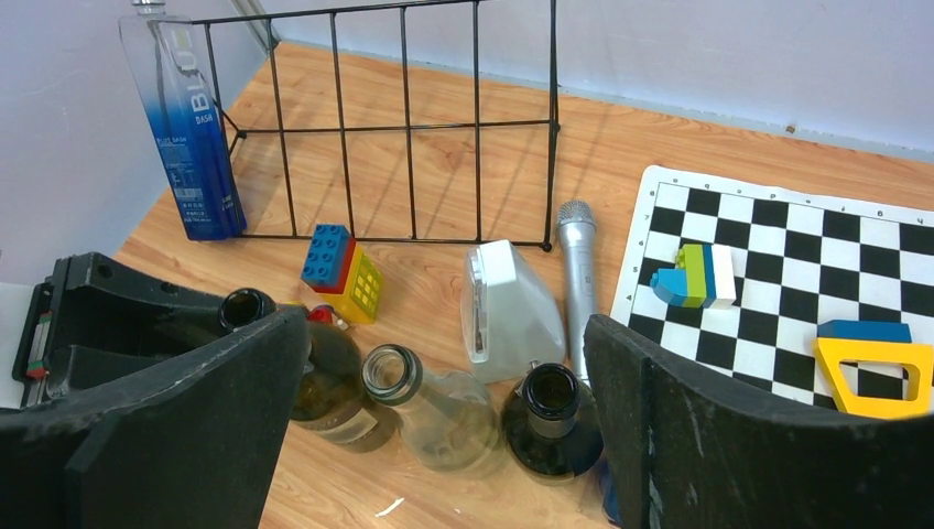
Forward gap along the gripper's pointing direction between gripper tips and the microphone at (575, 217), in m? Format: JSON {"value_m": 0.311}
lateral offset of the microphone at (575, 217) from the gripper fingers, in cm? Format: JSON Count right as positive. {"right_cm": 13.7}
